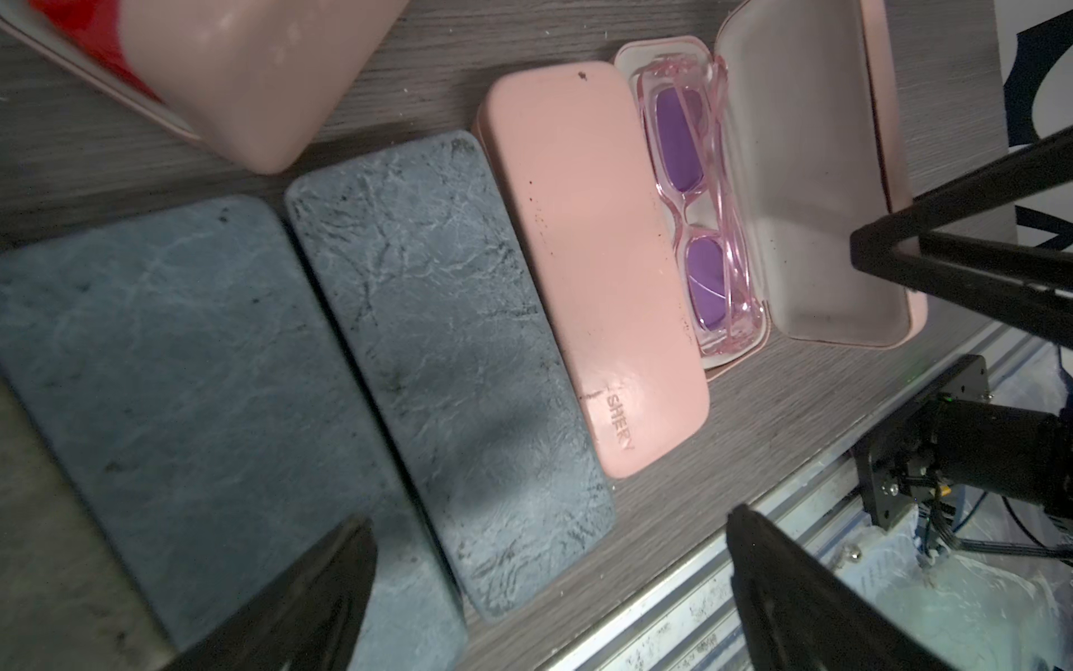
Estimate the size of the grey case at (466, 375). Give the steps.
Physical size ≈ 15.3 cm
Edges: (373, 153), (552, 580)
Apparent size = √((552 - 373)² + (580 - 153)²) = 463 px
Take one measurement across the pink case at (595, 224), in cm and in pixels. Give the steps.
Physical size ≈ 15.8 cm
Edges: (536, 69), (678, 444)
Apparent size = √((678 - 536)² + (444 - 69)²) = 401 px
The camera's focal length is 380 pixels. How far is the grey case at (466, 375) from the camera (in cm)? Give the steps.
Depth = focal length · physical size / apparent size = 380 · 15.3 / 463 = 12.6 cm
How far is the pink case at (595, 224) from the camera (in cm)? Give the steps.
Depth = focal length · physical size / apparent size = 380 · 15.8 / 401 = 15.0 cm
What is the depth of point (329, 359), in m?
0.11
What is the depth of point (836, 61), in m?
0.15
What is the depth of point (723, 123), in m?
0.21
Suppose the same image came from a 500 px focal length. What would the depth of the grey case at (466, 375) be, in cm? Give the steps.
Depth = focal length · physical size / apparent size = 500 · 15.3 / 463 = 16.5 cm
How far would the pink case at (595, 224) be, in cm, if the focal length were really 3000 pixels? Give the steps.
Depth = focal length · physical size / apparent size = 3000 · 15.8 / 401 = 118.2 cm
